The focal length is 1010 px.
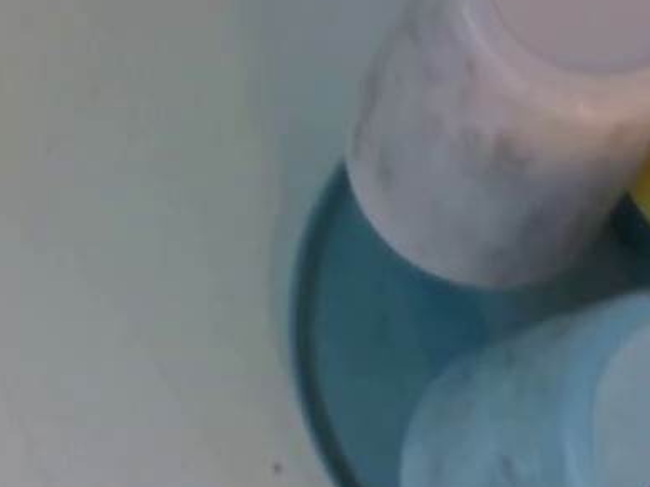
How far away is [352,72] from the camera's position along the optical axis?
37.2cm

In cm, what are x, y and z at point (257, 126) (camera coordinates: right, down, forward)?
(-2.4, -4.1, 35.8)

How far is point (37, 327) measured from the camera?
0.326 meters

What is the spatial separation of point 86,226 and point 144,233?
1.9 cm

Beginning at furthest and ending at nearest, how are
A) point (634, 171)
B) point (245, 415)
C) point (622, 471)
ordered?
point (245, 415), point (634, 171), point (622, 471)

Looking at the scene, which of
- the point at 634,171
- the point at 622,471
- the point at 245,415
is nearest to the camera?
the point at 622,471

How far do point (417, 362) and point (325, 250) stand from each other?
0.049 m

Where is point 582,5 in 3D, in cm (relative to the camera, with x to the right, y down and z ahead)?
(5.3, -4.9, 21.5)

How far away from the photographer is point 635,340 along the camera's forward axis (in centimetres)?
20.3

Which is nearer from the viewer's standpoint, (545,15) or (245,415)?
(545,15)

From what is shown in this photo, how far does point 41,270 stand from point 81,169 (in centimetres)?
3.7

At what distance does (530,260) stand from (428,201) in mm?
35

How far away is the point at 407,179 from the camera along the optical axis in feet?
0.842

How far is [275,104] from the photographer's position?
0.362 metres

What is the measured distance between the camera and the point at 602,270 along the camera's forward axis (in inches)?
13.97

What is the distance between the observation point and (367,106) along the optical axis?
0.873 feet

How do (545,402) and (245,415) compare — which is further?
(245,415)

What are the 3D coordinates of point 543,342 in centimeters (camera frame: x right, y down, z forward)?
(4.8, 2.2, 22.4)

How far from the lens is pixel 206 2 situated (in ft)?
1.228

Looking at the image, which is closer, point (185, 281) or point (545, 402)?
point (545, 402)

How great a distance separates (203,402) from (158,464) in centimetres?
2.4

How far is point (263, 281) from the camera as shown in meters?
0.340

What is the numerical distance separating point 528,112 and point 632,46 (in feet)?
0.082
